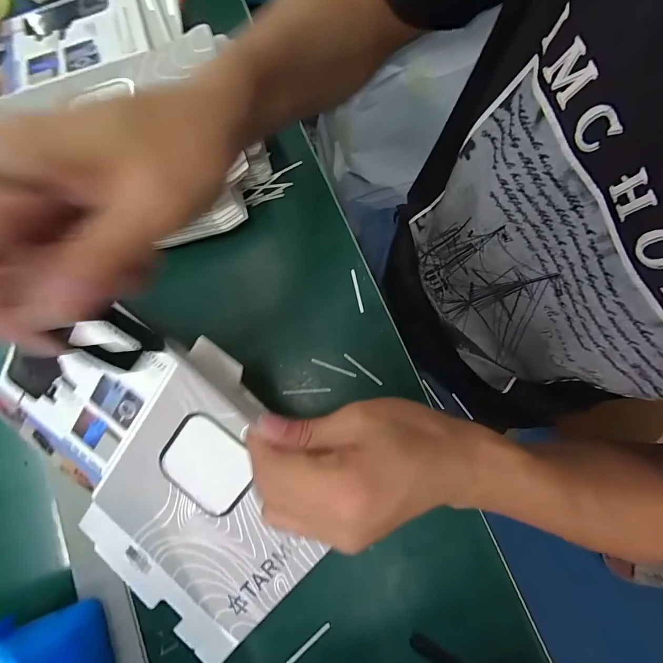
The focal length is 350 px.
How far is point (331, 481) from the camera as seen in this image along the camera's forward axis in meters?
0.15

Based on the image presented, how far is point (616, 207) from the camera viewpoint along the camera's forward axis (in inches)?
6.80

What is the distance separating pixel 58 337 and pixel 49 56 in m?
0.39

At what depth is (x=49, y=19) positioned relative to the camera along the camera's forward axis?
348 mm

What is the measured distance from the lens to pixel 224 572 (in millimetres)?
265

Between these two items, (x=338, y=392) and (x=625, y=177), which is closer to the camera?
(x=625, y=177)

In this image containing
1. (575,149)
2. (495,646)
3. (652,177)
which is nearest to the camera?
(652,177)

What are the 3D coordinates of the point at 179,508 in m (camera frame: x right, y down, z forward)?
(-0.117, 0.136, 0.266)

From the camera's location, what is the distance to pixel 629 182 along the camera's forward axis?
0.534 ft

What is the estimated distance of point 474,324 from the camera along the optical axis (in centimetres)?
33.3

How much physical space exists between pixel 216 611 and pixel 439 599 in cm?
18.6

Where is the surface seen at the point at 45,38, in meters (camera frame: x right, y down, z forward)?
(-0.284, -0.291, 0.343)

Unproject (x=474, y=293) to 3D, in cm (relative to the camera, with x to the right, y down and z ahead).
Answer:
(12.9, -3.4, 31.1)

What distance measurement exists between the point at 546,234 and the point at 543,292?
4.4 centimetres

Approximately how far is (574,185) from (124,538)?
1.311 feet

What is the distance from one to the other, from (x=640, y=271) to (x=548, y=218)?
0.193 feet

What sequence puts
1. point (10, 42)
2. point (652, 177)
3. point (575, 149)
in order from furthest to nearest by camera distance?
point (10, 42) > point (575, 149) > point (652, 177)

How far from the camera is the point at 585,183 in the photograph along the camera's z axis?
0.597ft

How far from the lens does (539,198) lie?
0.685 feet

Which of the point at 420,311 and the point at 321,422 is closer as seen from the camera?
the point at 321,422

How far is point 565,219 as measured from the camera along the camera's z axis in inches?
7.96

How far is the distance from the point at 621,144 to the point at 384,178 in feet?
2.36
